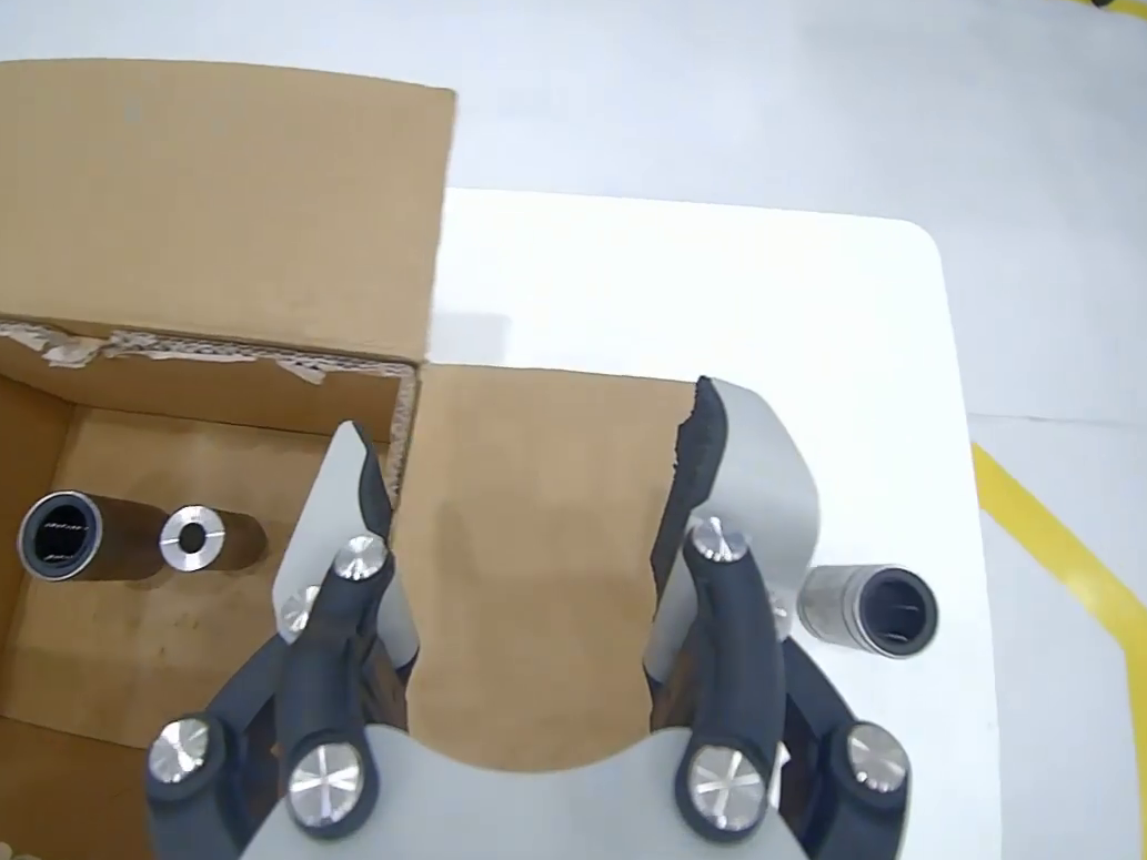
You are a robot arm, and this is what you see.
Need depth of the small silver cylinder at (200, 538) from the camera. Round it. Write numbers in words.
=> Twelve inches
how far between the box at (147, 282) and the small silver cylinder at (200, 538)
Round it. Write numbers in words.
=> Seven inches
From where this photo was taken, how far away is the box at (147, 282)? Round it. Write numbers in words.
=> Nine inches
